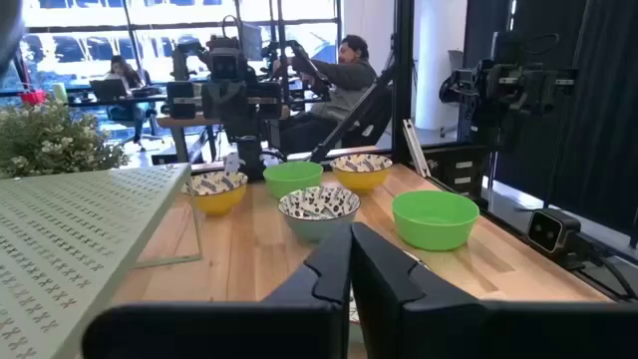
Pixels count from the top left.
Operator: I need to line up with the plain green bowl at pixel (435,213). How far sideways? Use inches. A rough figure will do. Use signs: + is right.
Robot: +7
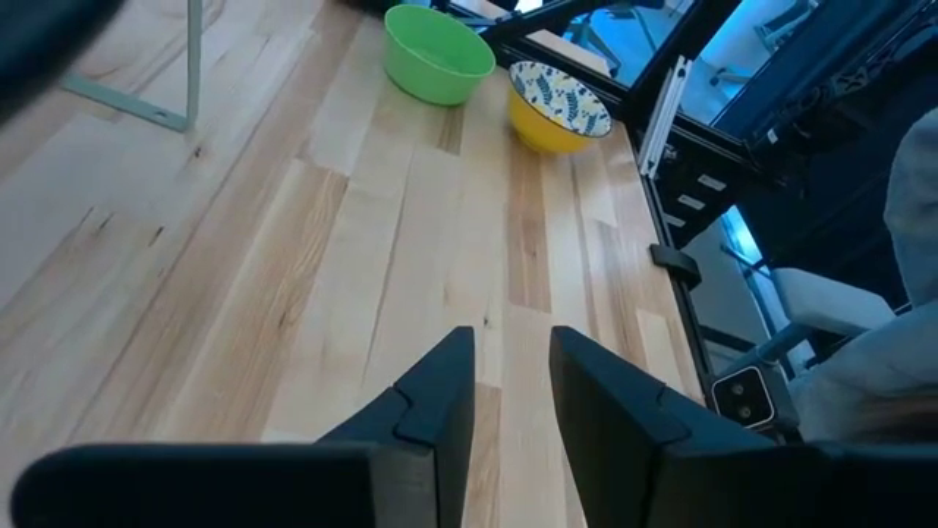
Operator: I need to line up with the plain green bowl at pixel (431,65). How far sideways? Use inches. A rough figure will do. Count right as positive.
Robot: -2
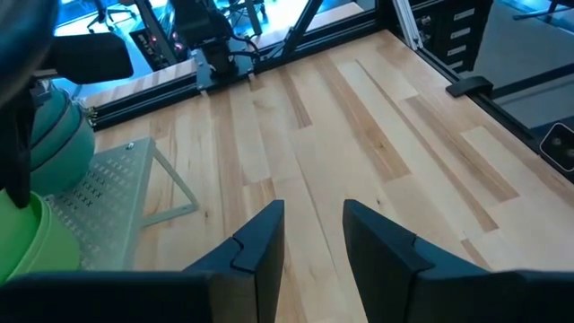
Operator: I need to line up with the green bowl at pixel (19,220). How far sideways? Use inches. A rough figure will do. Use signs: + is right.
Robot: -7
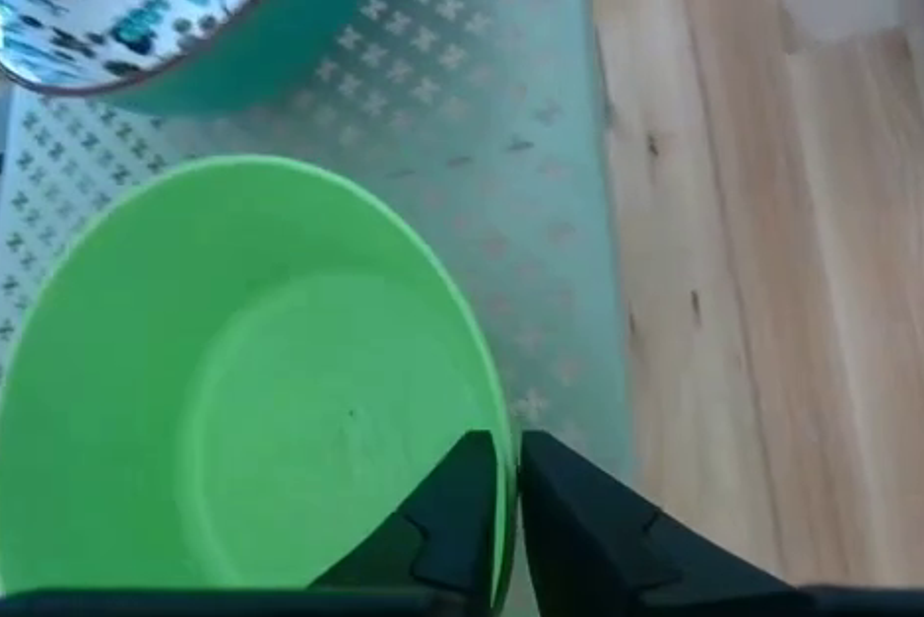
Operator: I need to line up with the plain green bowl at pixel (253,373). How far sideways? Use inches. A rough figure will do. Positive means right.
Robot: -2
